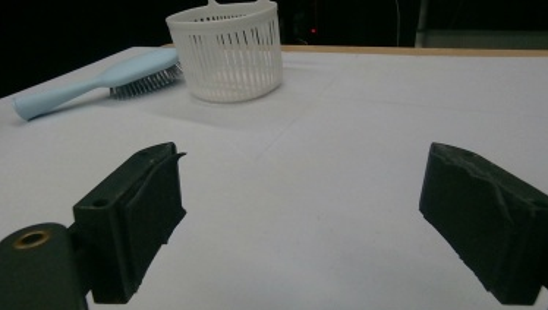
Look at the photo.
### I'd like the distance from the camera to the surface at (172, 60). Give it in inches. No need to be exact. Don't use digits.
seventeen inches

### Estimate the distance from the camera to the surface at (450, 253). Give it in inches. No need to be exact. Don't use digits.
seven inches

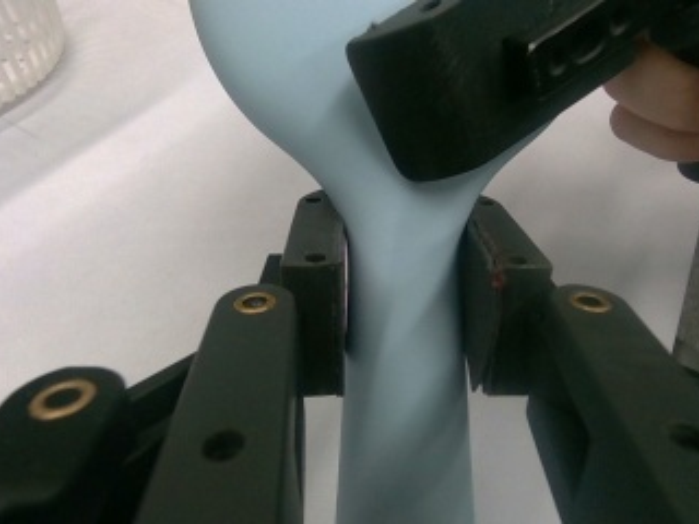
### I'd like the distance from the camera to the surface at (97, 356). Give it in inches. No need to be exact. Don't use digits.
six inches

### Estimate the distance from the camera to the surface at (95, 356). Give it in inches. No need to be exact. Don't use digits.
six inches

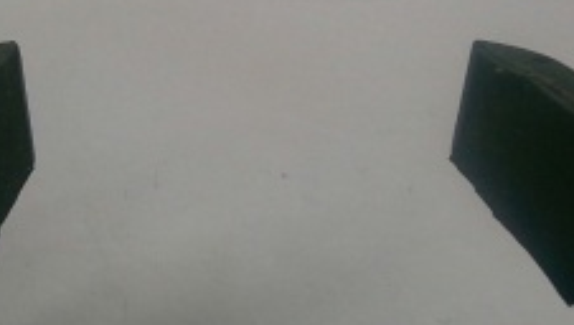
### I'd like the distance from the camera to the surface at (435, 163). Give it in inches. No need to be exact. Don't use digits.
eight inches

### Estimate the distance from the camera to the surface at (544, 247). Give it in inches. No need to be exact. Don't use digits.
four inches

